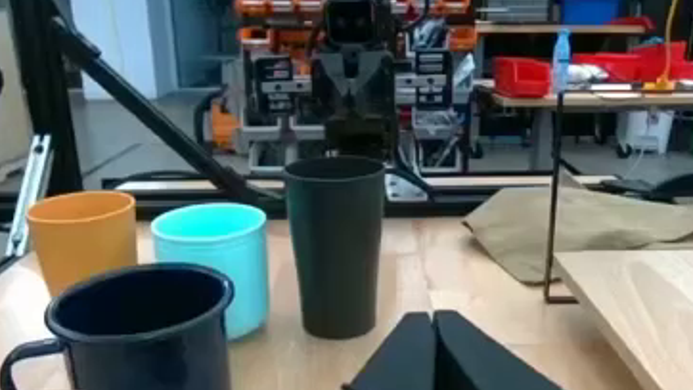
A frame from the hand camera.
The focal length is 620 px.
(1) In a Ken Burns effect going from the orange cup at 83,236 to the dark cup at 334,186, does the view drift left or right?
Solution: right
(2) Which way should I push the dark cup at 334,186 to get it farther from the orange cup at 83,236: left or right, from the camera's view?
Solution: right
